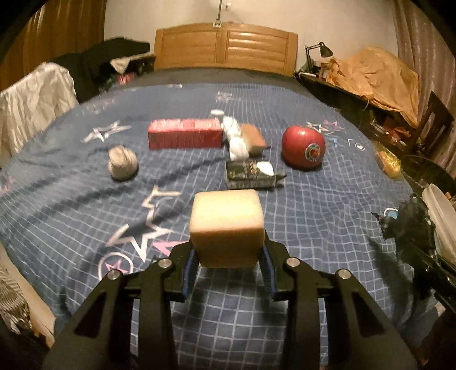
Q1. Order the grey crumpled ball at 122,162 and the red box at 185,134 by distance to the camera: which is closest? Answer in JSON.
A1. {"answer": "grey crumpled ball"}

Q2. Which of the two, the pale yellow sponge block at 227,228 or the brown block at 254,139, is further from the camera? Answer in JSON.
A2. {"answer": "brown block"}

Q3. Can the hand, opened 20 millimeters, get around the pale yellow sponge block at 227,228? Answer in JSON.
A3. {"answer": false}

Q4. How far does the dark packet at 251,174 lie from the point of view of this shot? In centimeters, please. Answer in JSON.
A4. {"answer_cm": 22.4}

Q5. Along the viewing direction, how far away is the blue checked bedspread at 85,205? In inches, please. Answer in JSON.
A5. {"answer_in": 7.0}

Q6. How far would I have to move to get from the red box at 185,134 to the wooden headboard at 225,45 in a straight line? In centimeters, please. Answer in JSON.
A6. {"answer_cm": 171.4}

